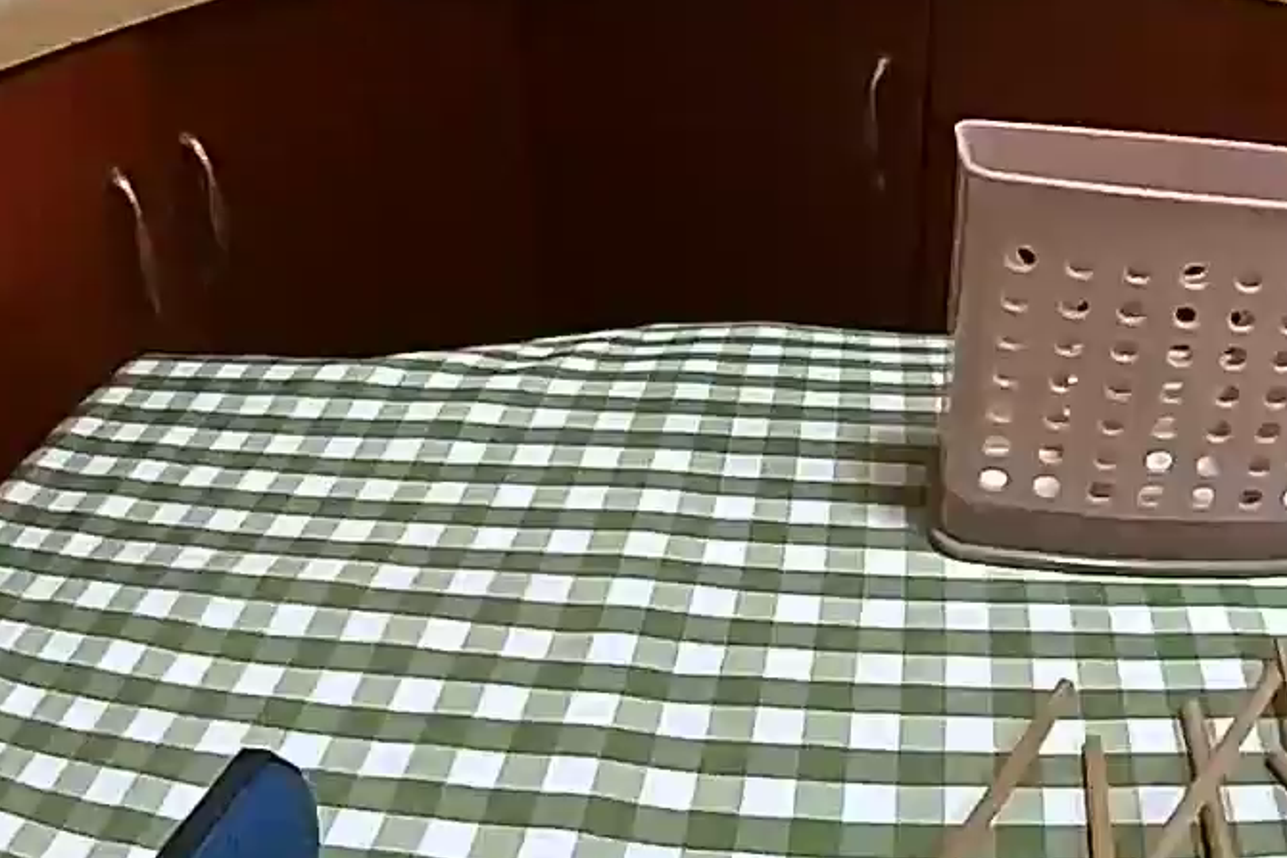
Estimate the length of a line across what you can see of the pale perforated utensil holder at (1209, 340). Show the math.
Real span ~ 15.4 cm
Opposite edges: (1187, 564), (1215, 141)
Span in pixels = sqrt((1215 - 1187)**2 + (564 - 141)**2) = 424 px
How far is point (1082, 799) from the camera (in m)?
0.327
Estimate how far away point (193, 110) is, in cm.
64.8
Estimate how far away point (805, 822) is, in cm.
31.9
